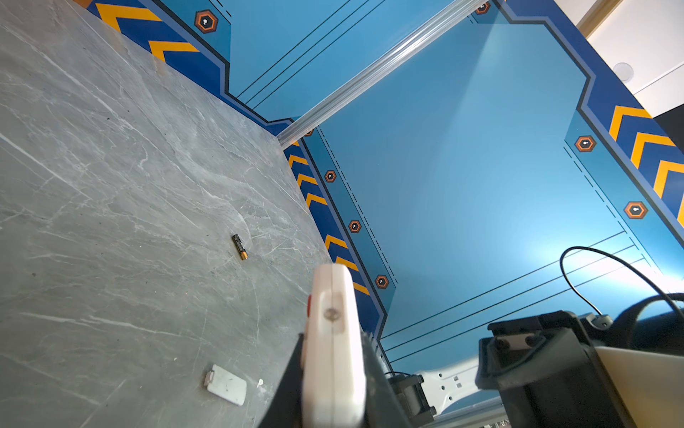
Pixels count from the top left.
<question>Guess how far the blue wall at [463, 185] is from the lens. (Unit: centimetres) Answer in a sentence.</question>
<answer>I'd estimate 74.5 cm.</answer>
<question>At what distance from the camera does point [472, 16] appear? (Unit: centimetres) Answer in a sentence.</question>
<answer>It's about 76.4 cm away.</answer>
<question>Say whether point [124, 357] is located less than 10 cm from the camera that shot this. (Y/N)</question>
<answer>N</answer>
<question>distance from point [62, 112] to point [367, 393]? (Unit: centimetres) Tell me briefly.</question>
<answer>Roughly 40.2 cm in a straight line.</answer>
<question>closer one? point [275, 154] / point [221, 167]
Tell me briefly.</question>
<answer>Point [221, 167], I think.</answer>
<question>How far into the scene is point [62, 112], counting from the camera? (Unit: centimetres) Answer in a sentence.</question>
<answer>I'd estimate 26.9 cm.</answer>
